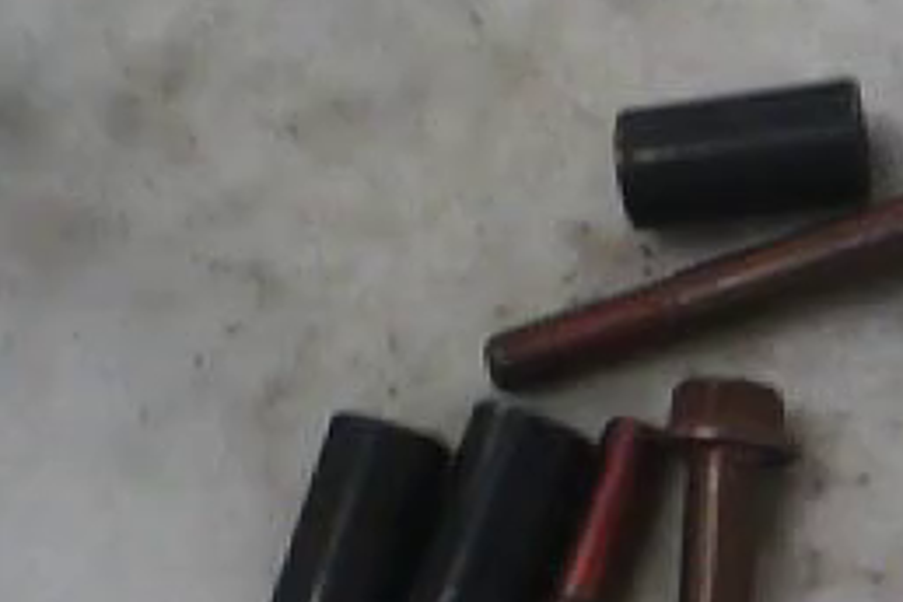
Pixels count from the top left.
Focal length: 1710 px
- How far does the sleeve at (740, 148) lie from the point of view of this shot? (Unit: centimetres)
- About 23.2 cm from the camera.
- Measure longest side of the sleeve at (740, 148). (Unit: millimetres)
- Maybe 34 mm.
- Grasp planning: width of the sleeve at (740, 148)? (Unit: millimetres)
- About 17 mm, judging by the image.
